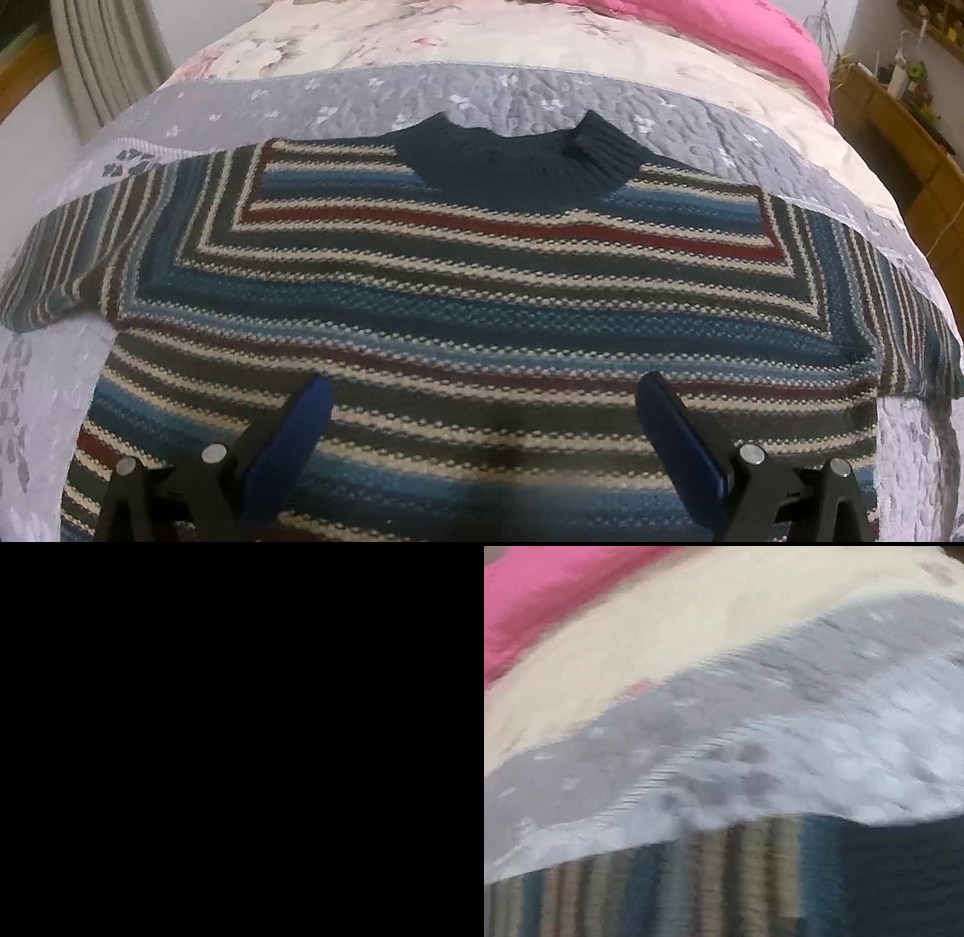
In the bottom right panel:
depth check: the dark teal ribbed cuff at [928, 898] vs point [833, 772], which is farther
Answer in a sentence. Between the dark teal ribbed cuff at [928, 898] and point [833, 772], the greater distance from the camera belongs to point [833, 772].
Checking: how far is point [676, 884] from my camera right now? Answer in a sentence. The distance from the camera to point [676, 884] is 19.3 cm.
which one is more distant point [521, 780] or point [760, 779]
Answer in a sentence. Seen from the camera, of point [521, 780] and point [760, 779] the further one is point [521, 780].
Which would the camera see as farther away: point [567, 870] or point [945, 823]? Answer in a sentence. Of point [567, 870] and point [945, 823], the more distant from the viewpoint is point [567, 870].
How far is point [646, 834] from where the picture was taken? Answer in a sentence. From the viewpoint of this photo, point [646, 834] is 24.4 cm away.
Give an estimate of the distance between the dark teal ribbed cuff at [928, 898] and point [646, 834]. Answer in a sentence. The distance of the dark teal ribbed cuff at [928, 898] from point [646, 834] is about 17.5 cm.
